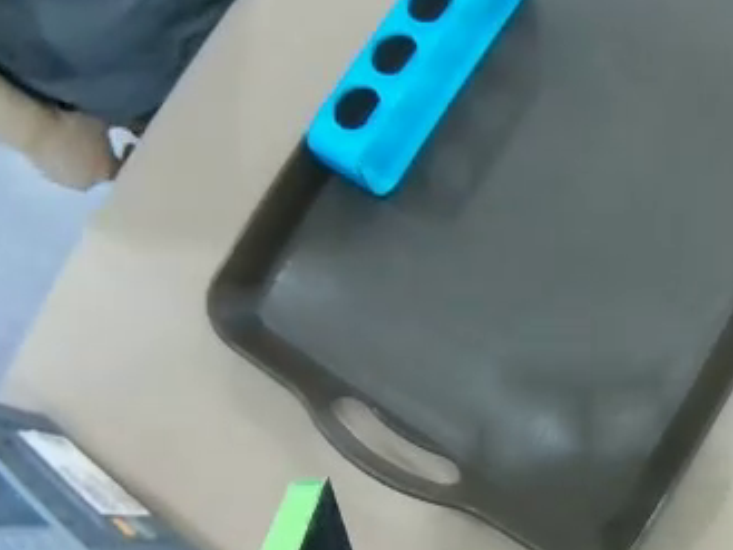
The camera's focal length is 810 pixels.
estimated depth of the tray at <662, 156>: 44.9 centimetres
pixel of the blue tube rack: <417, 56>
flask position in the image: not found
